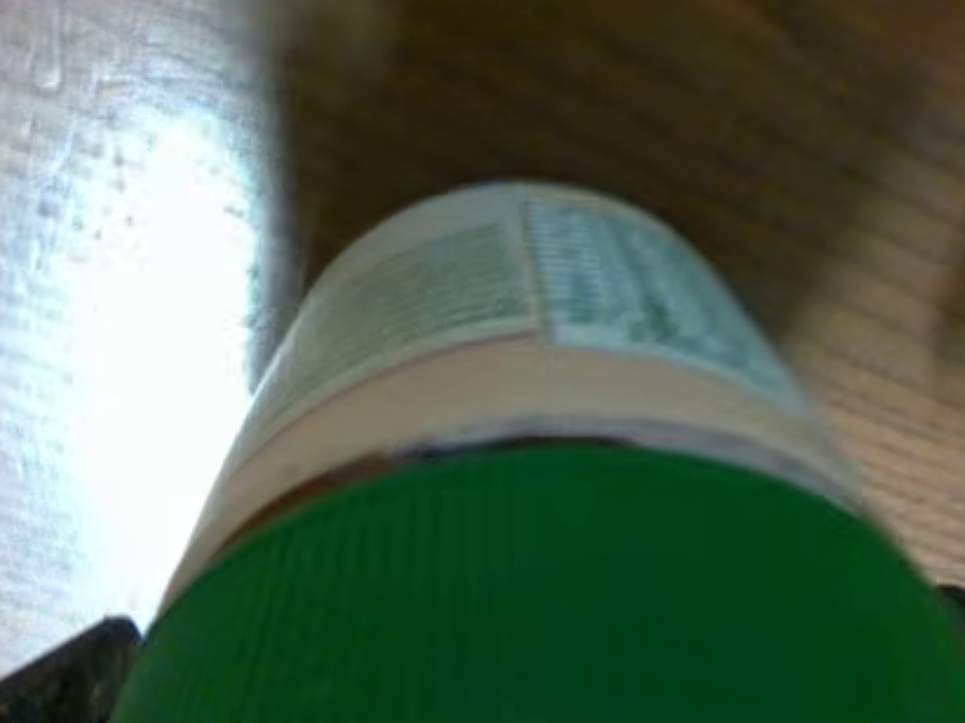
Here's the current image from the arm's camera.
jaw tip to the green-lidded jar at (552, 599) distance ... 2.1 inches
